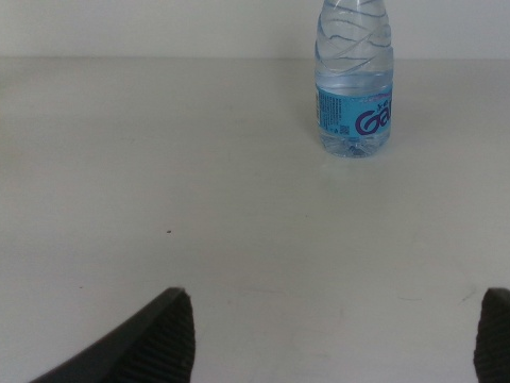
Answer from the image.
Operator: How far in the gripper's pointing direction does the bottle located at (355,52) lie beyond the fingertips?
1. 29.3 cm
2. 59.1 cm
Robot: 1
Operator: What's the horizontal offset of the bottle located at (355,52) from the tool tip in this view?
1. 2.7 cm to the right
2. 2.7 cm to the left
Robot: 1
